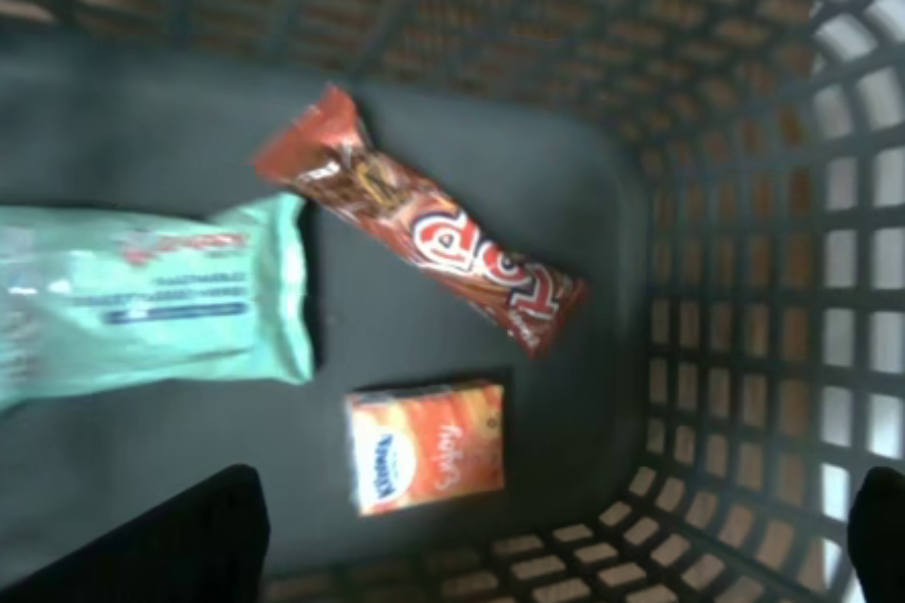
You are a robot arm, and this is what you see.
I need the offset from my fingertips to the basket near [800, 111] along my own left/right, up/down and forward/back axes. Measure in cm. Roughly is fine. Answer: right 11 cm, up 1 cm and forward 22 cm
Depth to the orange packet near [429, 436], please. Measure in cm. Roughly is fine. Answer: approximately 31 cm
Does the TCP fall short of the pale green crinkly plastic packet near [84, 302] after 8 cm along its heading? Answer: yes
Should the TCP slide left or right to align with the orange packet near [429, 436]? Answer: left
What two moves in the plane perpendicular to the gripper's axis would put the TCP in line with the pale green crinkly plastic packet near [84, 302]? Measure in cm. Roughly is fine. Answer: left 18 cm and down 5 cm
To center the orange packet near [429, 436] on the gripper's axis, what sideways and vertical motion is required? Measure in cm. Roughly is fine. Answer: left 6 cm and down 13 cm
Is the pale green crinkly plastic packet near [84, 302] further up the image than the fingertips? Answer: yes
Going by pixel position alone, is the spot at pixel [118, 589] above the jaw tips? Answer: no
